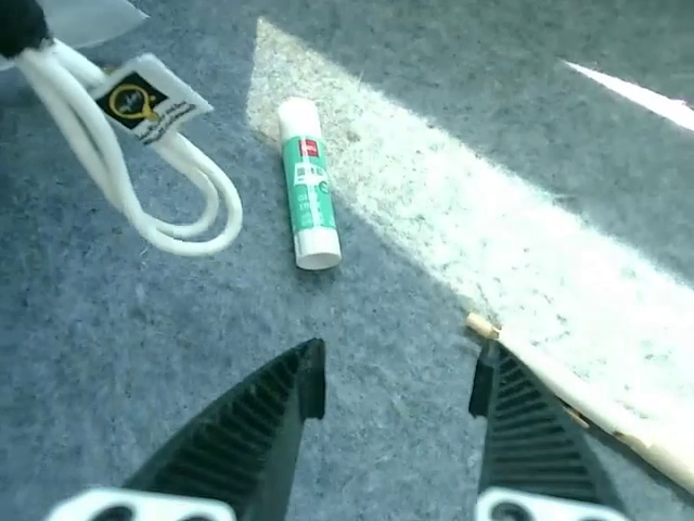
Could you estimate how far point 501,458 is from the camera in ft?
0.280

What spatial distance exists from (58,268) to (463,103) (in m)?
0.213

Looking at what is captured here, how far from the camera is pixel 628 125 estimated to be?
0.232m

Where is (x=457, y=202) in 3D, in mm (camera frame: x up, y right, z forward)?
(27, 45, 227)

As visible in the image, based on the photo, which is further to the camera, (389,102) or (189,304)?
(389,102)

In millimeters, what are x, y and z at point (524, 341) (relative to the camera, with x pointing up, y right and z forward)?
(-32, 66, 195)

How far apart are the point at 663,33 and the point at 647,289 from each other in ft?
0.454

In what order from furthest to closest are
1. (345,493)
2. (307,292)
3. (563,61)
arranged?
(563,61) → (307,292) → (345,493)

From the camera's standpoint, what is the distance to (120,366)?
21.6 cm

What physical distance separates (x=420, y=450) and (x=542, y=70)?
0.628 feet

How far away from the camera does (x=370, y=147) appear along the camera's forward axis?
0.792ft

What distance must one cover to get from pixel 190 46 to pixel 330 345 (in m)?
0.189

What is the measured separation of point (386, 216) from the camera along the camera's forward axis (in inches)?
8.97

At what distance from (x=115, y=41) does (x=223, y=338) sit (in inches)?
7.52

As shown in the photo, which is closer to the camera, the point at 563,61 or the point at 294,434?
the point at 294,434

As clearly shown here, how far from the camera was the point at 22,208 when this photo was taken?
25.0 cm

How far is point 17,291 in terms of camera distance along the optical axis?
23.4 cm

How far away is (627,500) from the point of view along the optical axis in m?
0.180

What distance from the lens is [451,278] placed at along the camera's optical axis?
0.215 metres

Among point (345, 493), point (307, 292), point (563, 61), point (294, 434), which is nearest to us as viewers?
point (294, 434)

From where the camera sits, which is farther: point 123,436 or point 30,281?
point 30,281

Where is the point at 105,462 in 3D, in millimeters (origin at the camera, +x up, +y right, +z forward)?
(-84, -105, 203)

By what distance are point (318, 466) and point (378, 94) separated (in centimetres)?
17.8
